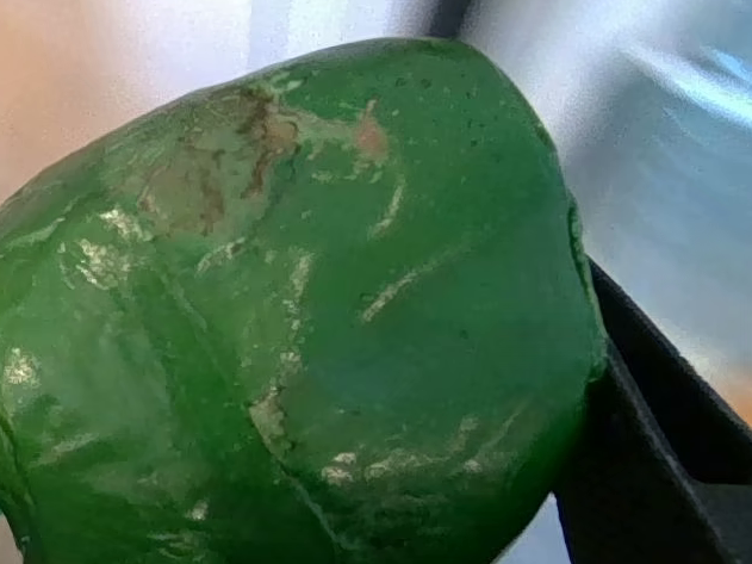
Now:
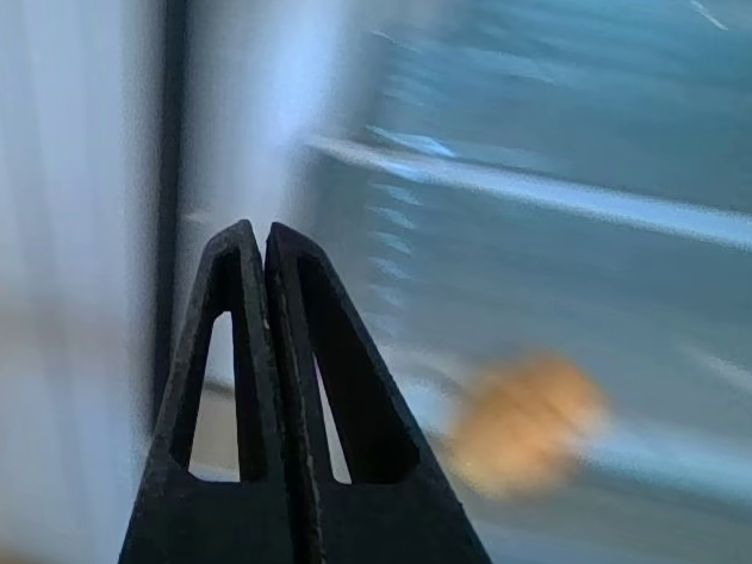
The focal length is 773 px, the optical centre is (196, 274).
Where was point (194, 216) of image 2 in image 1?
hidden
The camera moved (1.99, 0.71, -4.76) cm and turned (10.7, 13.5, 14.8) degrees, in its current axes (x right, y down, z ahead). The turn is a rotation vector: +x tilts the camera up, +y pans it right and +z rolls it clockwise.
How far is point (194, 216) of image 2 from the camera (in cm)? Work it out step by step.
Match in image 1: hidden, so can't triangulate
Depth by eye: about 49.8 cm
